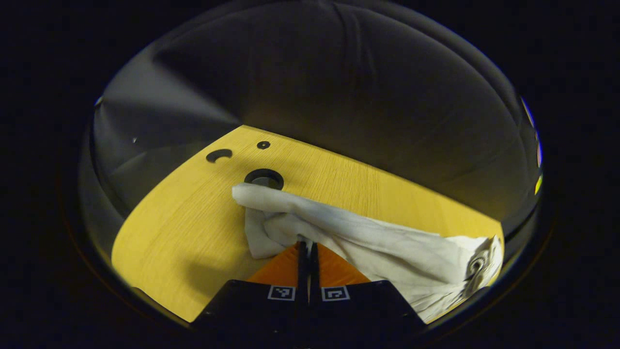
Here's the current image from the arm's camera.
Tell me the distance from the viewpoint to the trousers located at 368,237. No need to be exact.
The trousers located at 368,237 is at a depth of 14 cm.

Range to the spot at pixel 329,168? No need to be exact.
The spot at pixel 329,168 is at a depth of 24 cm.

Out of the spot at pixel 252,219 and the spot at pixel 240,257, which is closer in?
Of the spot at pixel 252,219 and the spot at pixel 240,257, the one in front from the camera's view is the spot at pixel 240,257.

